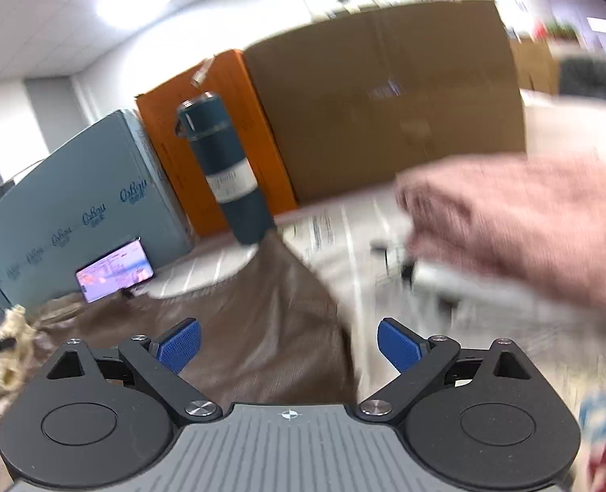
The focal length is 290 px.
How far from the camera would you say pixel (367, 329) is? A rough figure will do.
22 centimetres
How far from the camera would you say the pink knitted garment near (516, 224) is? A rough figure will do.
16 centimetres
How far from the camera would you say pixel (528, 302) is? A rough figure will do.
16 centimetres
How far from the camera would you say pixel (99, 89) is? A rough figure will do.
300 centimetres
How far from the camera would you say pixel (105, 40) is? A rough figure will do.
242 centimetres
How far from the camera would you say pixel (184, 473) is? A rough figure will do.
4 centimetres
